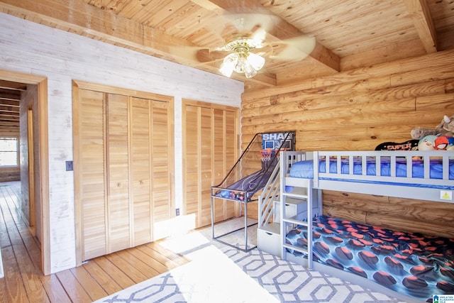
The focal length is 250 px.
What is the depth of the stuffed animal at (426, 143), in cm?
213.3
